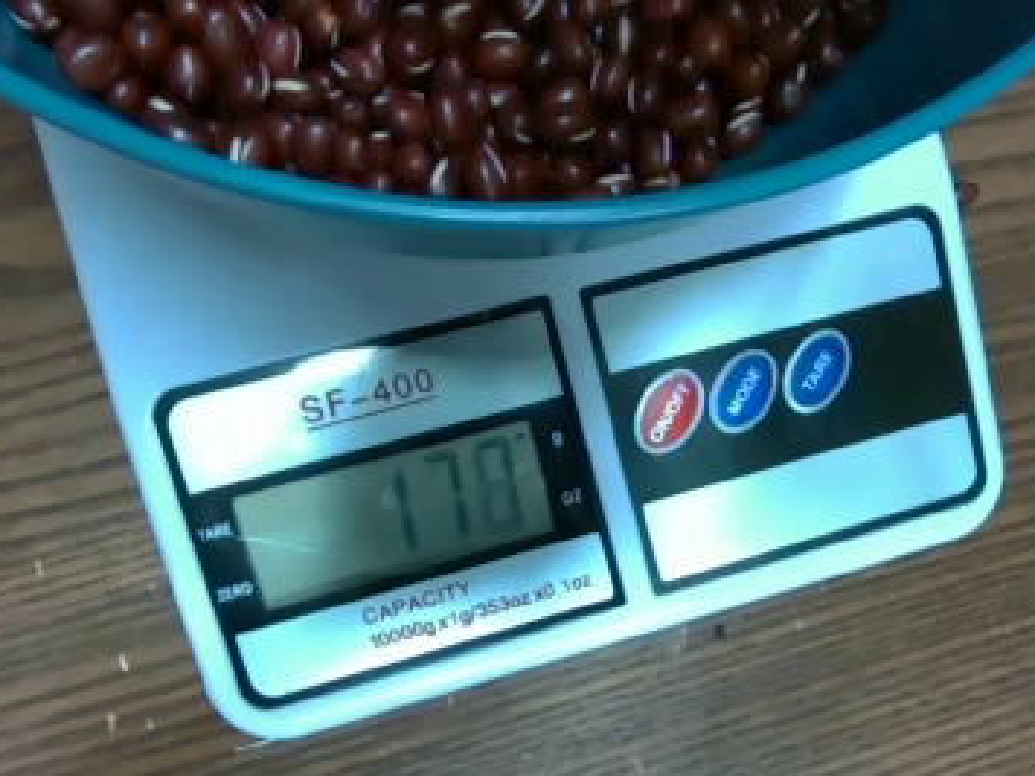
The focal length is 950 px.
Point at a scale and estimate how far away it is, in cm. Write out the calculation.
Location: (495, 460)
Edges: (127, 443), (958, 209)
Apparent size = √((958 − 127)² + (443 − 209)²) = 863 px
True size ≈ 15.1 cm
Distance = focal length × true size / apparent size = 950 × 15.1 / 863 = 16.6 cm
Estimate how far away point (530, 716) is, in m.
0.182
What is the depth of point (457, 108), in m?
0.122
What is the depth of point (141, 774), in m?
0.172
